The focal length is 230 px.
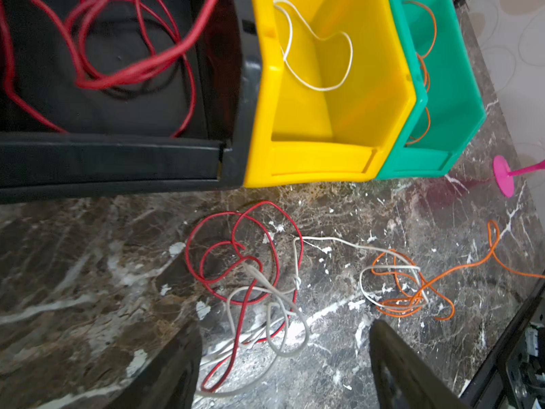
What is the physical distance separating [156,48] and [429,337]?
13.59 inches

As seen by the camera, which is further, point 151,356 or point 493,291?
point 493,291

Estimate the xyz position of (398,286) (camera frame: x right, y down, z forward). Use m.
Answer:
(0.128, 0.078, 0.226)

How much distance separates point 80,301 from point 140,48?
0.487 ft

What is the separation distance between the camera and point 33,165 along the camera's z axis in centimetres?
9.6

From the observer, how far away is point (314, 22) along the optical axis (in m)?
0.23

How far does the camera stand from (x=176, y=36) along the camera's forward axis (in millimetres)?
168

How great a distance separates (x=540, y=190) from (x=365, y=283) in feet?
1.87

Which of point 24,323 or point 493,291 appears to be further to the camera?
point 493,291

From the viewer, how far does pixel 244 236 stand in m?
0.17

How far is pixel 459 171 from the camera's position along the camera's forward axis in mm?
329

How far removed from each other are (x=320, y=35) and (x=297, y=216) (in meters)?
0.17

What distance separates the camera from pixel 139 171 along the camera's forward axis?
0.374 feet

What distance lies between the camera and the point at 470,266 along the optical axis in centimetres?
29.3

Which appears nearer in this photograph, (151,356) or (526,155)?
(151,356)

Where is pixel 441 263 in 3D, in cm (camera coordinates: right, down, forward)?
(20.6, 6.7, 26.7)

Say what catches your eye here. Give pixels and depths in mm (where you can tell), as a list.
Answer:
- green bin [421, 166]: 220 mm
- red cable [187, 248]
- orange cable [403, 304]
- white cable [332, 240]
- yellow bin [314, 166]: 160 mm
- black bin [103, 156]: 104 mm

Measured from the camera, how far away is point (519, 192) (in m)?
0.42
